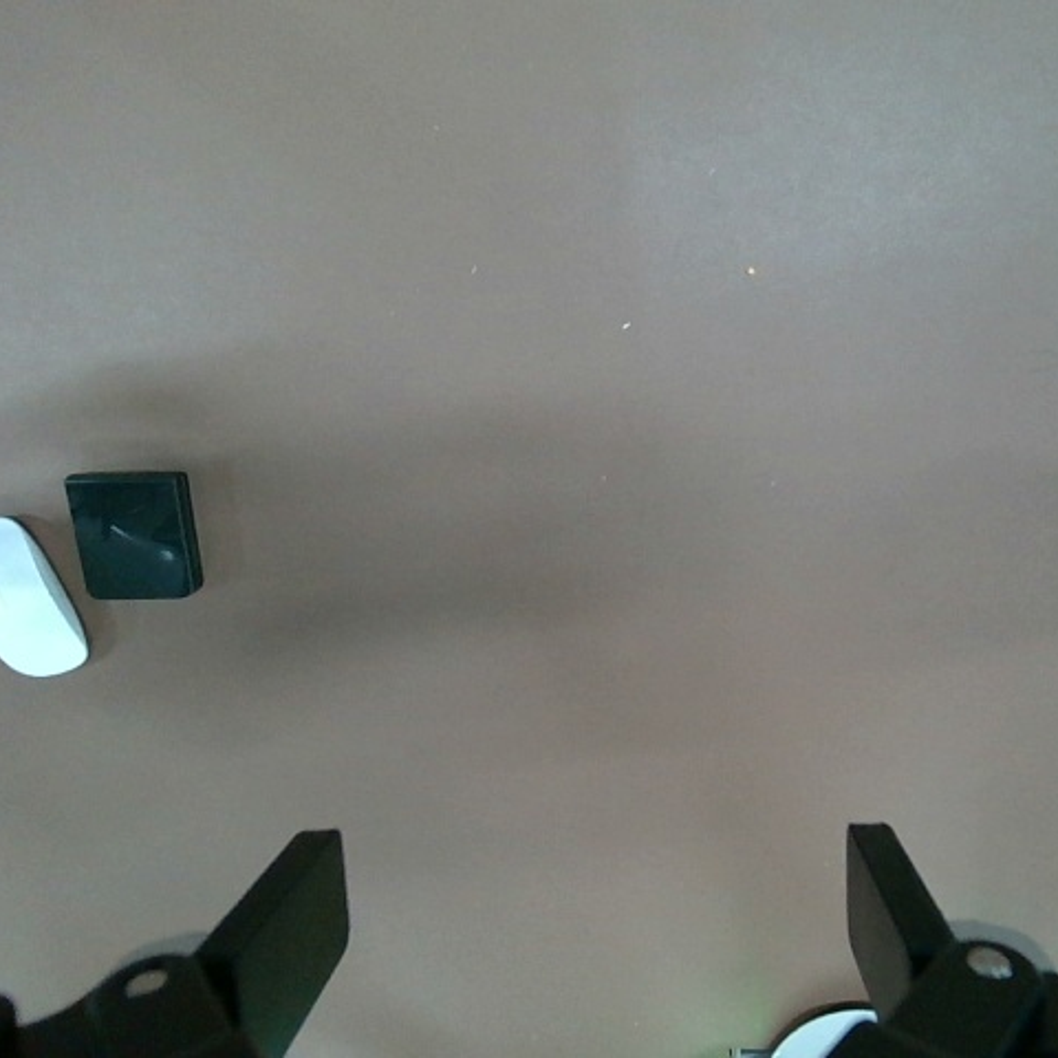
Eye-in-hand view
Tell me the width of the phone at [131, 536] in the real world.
About 3.0 in

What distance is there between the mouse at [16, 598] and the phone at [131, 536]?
About 3.7 in

